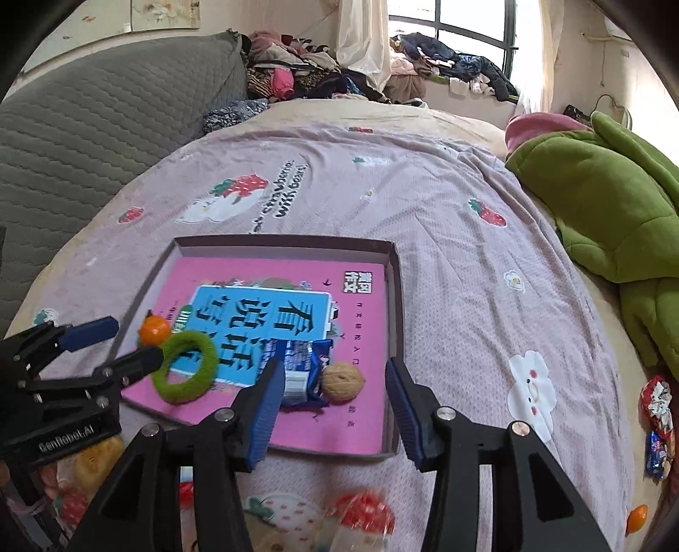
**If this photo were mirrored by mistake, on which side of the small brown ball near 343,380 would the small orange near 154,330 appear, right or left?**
right

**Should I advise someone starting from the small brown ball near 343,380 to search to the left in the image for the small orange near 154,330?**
yes

